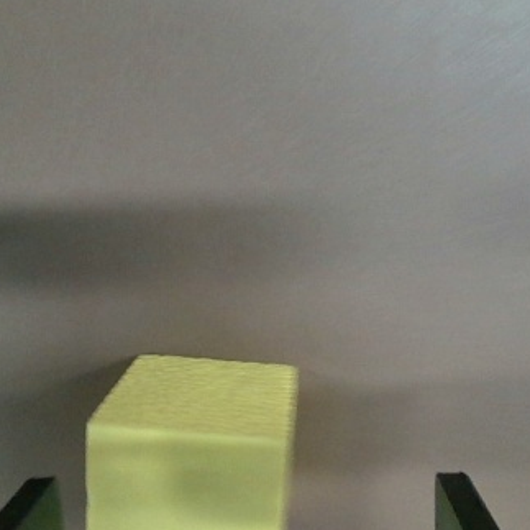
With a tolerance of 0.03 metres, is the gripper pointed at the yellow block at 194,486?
Yes.
